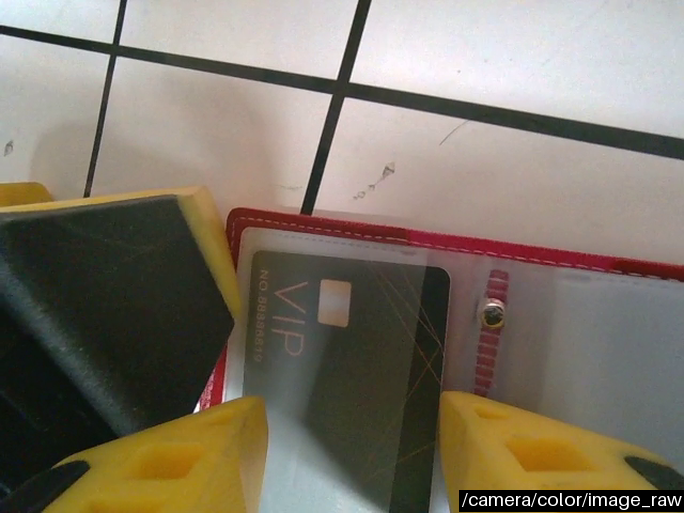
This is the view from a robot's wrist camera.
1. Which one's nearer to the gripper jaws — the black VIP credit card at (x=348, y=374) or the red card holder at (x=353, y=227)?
The black VIP credit card.
